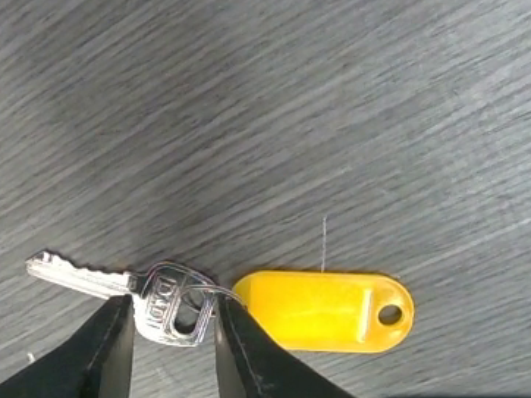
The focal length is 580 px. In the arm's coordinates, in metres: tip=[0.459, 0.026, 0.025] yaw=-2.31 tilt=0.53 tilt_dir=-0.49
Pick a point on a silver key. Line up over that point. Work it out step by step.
Silver key: at (175, 297)
Spot straight below the gripper: (177, 296)
Gap right in the image ≈ -0.001 m
Gap up in the image ≈ -0.001 m
Image right, in the arm's axes = (cos(yaw), sin(yaw)) = (cos(-2.31), sin(-2.31)) = (-0.674, -0.739)
Image up, in the arm's axes = (-sin(yaw), cos(yaw)) = (0.739, -0.674)
Move = gap right · image right + gap up · image up = -0.001 · (-0.674, -0.739) + (-0.001) · (0.739, -0.674) = (0.000, 0.001) m
Target = tip + move = (0.459, 0.026) + (0.000, 0.001) = (0.459, 0.027) m
Length of the move = √(0.000² + 0.001²) = 0.001 m
Lined up before the move (within 0.02 m)? 0.001 < 0.02, so yes
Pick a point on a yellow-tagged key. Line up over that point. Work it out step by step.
Yellow-tagged key: at (324, 312)
Spot straight below the gripper: (177, 296)
Gap right in the image ≈ 0.039 m
Gap up in the image ≈ -0.001 m
Image right, in the arm's axes = (cos(yaw), sin(yaw)) = (cos(-2.31), sin(-2.31)) = (-0.674, -0.739)
Image up, in the arm's axes = (-sin(yaw), cos(yaw)) = (0.739, -0.674)
Move = gap right · image right + gap up · image up = 0.039 · (-0.674, -0.739) + (-0.001) · (0.739, -0.674) = (-0.027, -0.028) m
Target = tip + move = (0.459, 0.026) + (-0.027, -0.028) = (0.432, -0.002) m
Length of the move = √((-0.027)² + (-0.028)²) = 0.039 m
Lined up before the move (within 0.02 m)? 0.039 ≥ 0.02, so no
